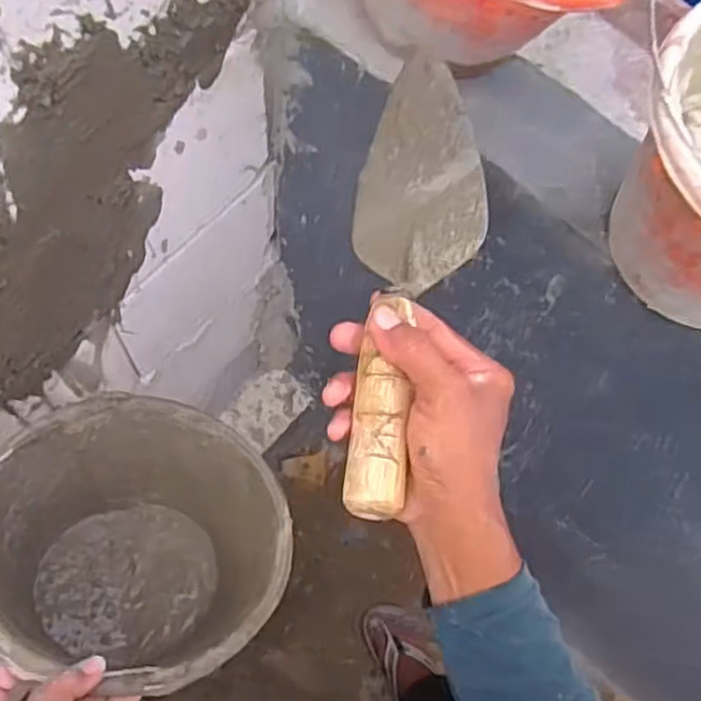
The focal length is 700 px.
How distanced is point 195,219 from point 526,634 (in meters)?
0.561

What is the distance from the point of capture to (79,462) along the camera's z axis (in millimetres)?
623

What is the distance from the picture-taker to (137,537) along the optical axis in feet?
2.206

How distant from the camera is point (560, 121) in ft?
2.146

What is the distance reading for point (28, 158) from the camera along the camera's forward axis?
1.704 ft

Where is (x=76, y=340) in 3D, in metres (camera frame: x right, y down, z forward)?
(-0.293, -0.009, 0.728)

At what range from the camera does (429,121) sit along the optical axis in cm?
47.4

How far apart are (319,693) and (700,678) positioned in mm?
670

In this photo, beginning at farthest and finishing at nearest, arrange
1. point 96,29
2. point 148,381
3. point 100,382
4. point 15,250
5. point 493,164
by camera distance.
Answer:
1. point 148,381
2. point 100,382
3. point 493,164
4. point 15,250
5. point 96,29

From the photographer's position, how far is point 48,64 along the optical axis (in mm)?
487

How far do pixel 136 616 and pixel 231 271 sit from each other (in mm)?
470

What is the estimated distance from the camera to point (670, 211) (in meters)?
0.505

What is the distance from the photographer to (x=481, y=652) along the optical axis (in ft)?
1.241

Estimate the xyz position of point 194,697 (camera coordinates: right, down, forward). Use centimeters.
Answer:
(-29.7, 65.8, 126.8)

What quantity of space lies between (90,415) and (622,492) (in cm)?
62.7

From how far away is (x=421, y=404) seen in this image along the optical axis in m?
0.376

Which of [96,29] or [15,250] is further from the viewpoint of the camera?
[15,250]

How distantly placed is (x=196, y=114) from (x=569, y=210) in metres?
0.349

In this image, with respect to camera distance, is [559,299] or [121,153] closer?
[121,153]

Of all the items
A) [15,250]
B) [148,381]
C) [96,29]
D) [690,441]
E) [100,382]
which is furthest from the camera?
[148,381]

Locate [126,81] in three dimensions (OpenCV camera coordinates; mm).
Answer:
(-180, -212, 560)

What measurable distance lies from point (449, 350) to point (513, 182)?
0.899 ft
